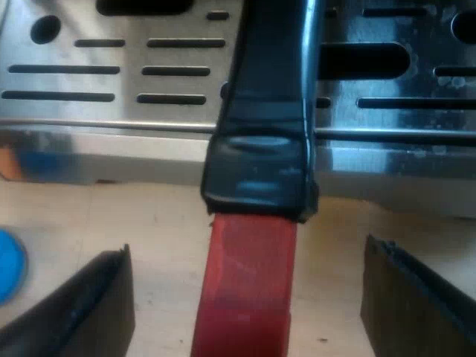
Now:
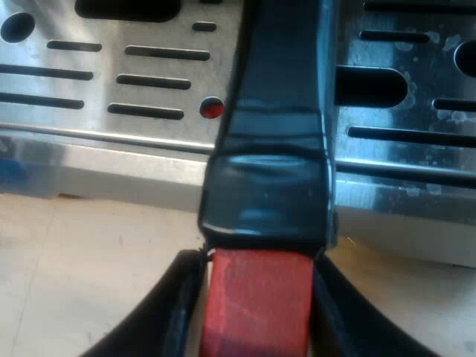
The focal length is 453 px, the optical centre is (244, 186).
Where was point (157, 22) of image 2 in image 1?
[174, 15]
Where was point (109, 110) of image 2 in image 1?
[138, 100]
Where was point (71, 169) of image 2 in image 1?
[107, 157]
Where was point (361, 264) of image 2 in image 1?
[377, 224]
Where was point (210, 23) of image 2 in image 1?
[223, 12]
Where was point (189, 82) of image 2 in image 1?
[208, 69]
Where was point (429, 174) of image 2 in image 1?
[435, 137]
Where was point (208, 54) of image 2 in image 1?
[223, 41]
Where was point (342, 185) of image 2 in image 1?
[355, 152]
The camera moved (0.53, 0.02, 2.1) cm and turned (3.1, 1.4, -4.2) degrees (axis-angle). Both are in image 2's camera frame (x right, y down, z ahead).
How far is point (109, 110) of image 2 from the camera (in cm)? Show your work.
Match in image 1: (138, 100)
Lens distortion: small
Without the rotation = (138, 100) rotated by (-3.1, -1.4, 4.2) degrees = (133, 117)
Shift in x = 133 − 109 = 24 px
Pixels from centre = 133 − 244 = -111 px
Depth = (focal length × move right − pixels from centre × move ahead) ÷ shift = (453 × 0.53 − (-111) × 2.1) ÷ 24 = (240.09 − (-233.1)) ÷ 24 = 473.19 ÷ 24 = 19.7 cm
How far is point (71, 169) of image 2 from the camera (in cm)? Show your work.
Match in image 1: (107, 157)
Lens distortion: small
Without the rotation = (107, 157) rotated by (-3.1, -1.4, 4.2) degrees = (97, 171)
Shift in x = 97 − 71 = 26 px
Pixels from centre = 97 − 244 = -147 px
Depth = (focal length × move right − pixels from centre × move ahead) ÷ shift = (453 × 0.53 − (-147) × 2.1) ÷ 26 = (240.09 − (-308.7)) ÷ 26 = 548.79 ÷ 26 = 21.1 cm
